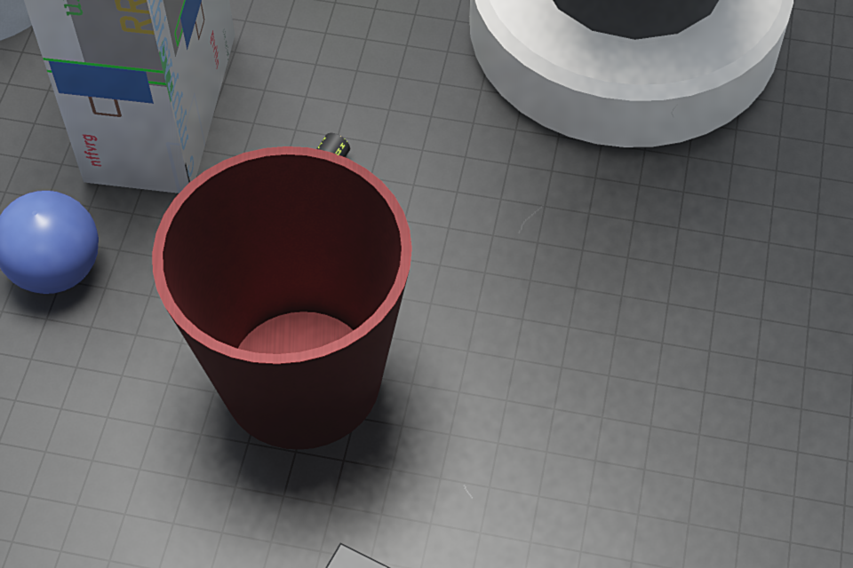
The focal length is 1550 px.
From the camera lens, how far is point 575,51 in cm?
55.1

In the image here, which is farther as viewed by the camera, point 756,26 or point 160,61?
point 756,26

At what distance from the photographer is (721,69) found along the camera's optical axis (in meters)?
0.55

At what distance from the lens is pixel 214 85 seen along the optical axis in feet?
1.89

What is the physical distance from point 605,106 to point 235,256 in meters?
0.15

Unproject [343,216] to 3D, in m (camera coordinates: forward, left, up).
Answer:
(0.488, 0.026, 0.021)

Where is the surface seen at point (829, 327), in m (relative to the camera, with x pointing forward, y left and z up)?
(0.531, -0.138, -0.015)

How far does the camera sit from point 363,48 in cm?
59.8

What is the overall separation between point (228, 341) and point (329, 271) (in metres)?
0.04

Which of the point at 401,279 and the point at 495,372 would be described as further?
the point at 495,372

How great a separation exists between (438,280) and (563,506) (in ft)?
0.31

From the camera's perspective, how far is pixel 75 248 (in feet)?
1.70

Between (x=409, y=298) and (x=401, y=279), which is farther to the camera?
(x=409, y=298)

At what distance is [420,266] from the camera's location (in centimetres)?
54.5

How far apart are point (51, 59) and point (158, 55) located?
3.8cm

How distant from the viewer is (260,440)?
0.51 metres

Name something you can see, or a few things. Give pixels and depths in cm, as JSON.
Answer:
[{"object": "cup", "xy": [287, 287], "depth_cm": 52.0}]

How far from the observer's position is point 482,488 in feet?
1.64
